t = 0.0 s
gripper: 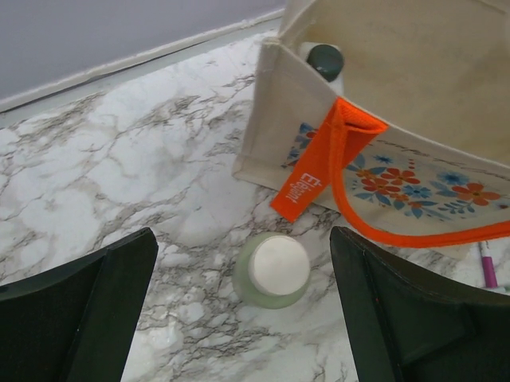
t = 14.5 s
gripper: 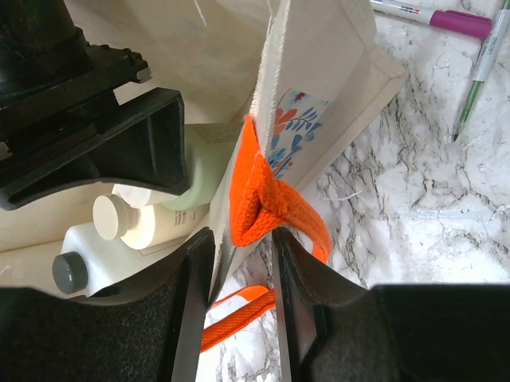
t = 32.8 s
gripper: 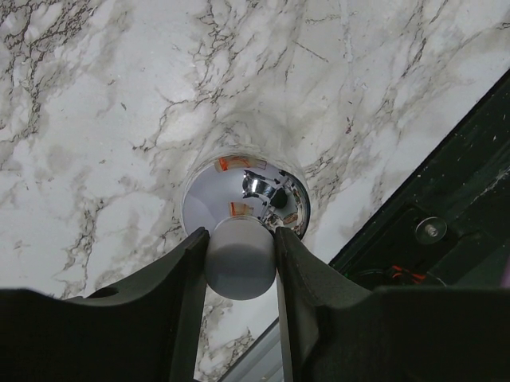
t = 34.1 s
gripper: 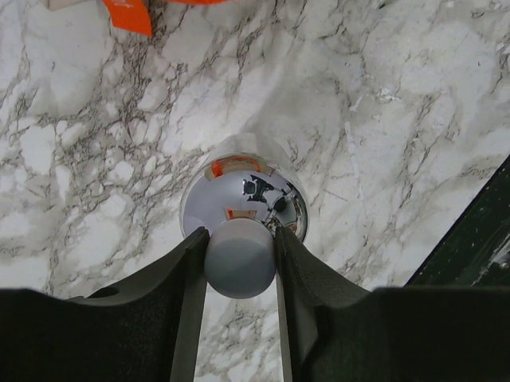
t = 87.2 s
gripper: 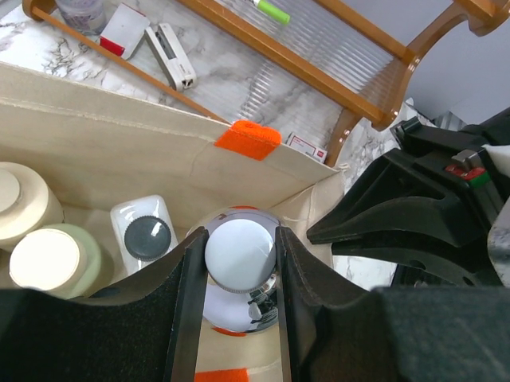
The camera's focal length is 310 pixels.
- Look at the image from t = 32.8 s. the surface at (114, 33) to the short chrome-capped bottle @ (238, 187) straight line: 175 millimeters
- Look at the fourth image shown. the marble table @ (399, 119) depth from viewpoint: 335 millimeters
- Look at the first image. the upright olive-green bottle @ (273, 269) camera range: 247 millimeters
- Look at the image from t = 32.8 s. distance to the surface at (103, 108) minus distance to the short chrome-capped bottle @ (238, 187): 105 millimeters
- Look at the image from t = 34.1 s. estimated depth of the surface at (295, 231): 167 millimeters
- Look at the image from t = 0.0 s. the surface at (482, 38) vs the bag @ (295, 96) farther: the surface at (482, 38)
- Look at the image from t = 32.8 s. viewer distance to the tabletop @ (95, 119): 262 millimeters
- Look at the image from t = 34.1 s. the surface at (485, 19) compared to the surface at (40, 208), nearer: the surface at (485, 19)
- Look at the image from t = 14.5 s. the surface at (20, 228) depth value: 276 millimeters
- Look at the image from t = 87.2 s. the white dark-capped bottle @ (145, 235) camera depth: 243 millimeters
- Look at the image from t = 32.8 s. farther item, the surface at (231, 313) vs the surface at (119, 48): the surface at (231, 313)
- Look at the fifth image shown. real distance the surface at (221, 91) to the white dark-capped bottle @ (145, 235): 337 millimeters
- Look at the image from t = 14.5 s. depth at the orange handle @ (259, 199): 113 millimeters
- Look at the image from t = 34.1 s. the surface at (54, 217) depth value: 369 millimeters
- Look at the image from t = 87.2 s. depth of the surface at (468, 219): 126 millimeters
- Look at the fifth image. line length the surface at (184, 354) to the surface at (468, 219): 119 millimeters
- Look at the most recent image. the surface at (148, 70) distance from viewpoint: 478 millimeters
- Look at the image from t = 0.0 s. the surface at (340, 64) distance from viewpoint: 293 millimeters
